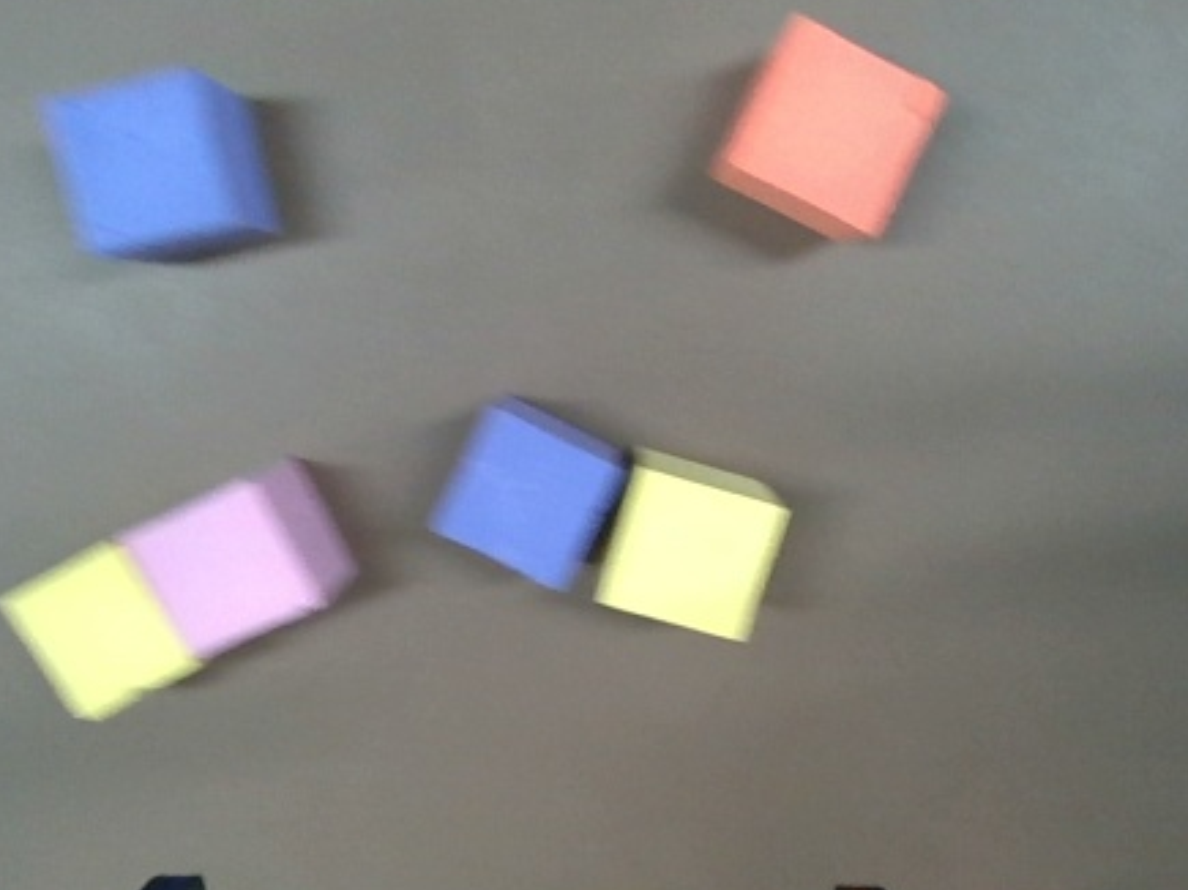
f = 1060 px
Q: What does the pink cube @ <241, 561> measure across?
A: My estimate is 81 millimetres.
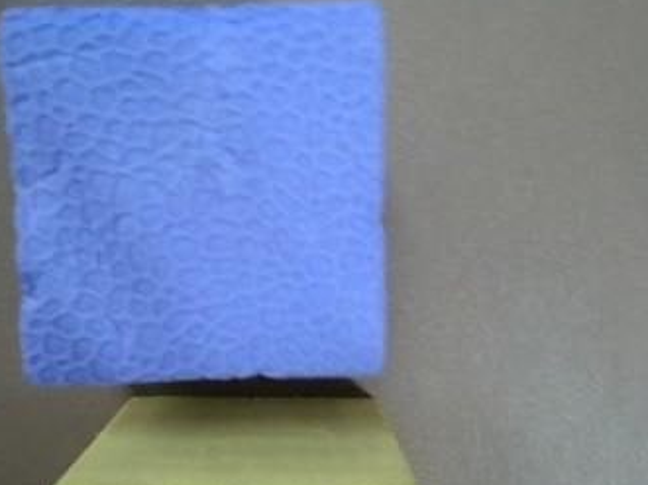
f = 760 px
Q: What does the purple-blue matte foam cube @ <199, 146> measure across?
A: My estimate is 56 millimetres.
